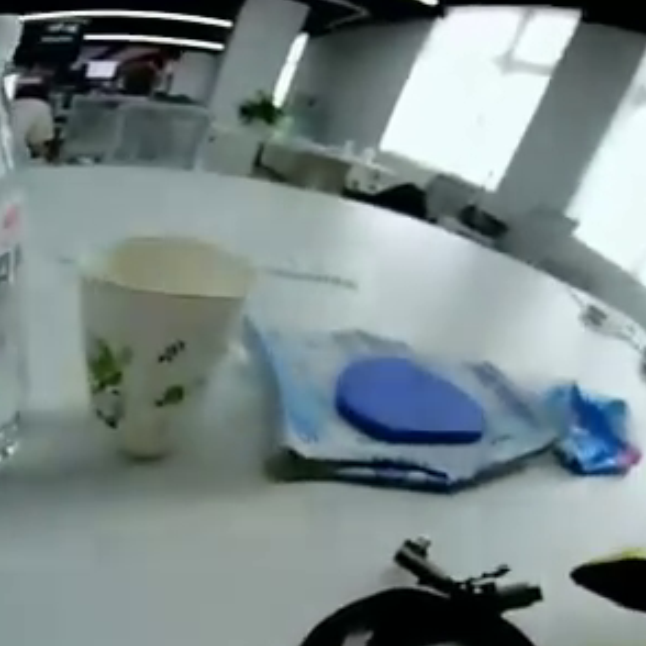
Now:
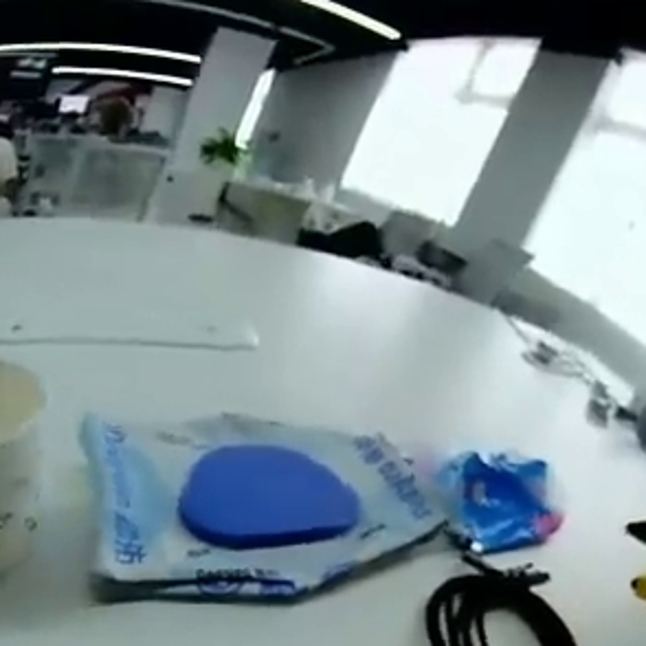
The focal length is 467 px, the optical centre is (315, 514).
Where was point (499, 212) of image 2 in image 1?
[542, 178]
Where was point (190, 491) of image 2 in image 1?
[344, 390]
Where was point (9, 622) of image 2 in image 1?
[185, 498]
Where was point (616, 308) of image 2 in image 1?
out of view
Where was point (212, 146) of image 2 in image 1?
[250, 107]
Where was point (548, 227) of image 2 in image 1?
[590, 196]
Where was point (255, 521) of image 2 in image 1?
[408, 420]
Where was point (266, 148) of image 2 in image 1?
[302, 111]
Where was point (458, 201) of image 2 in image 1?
[499, 166]
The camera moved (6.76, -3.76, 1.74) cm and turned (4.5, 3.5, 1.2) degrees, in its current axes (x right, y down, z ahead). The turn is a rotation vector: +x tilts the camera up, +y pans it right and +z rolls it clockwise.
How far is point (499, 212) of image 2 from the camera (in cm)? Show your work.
In image 1: (542, 178)
Lens distortion: too large to triangulate
Depth by eye ≈ 233.8 cm
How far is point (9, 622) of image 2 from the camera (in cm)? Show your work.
In image 1: (185, 498)
Lens distortion: too large to triangulate
Depth by eye ≈ 16.7 cm
